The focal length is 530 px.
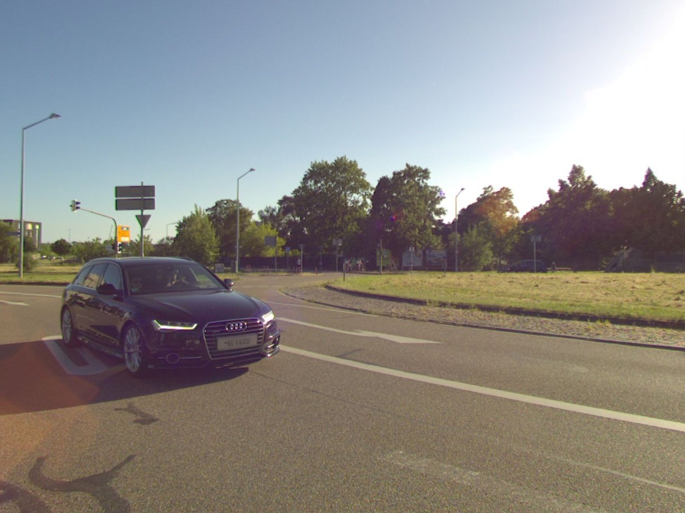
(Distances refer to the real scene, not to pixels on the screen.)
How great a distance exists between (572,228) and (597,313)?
57337 millimetres

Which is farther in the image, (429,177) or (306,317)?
(429,177)

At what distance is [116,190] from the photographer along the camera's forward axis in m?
26.3

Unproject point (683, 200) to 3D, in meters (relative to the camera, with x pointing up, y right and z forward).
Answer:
(6.22, 39.02, 61.72)

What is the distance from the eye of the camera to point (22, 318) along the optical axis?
13.5 meters

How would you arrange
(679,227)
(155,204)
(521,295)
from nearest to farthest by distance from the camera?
(521,295)
(155,204)
(679,227)

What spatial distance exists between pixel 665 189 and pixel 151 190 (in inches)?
2335

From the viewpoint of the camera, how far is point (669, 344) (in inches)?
327

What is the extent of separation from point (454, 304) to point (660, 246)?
189 ft

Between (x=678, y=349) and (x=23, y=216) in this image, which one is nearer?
(x=678, y=349)

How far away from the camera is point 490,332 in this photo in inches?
395

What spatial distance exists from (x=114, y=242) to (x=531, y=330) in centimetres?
4658

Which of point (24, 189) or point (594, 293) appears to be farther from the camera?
point (24, 189)

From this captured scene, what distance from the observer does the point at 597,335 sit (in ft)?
30.0

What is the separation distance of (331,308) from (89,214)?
121 ft

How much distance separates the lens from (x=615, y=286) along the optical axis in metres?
20.5

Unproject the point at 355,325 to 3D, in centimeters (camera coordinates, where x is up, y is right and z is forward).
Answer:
(-142, 27, 1140)

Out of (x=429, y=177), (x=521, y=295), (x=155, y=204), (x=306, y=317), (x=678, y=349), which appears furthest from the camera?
(x=429, y=177)

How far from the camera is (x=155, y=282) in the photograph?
29.3ft

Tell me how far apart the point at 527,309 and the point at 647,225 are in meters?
58.2

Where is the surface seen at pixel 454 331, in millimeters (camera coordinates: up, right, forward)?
(-1396, 2152, 10387)

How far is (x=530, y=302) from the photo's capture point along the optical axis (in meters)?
13.8

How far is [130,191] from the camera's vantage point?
86.5 feet
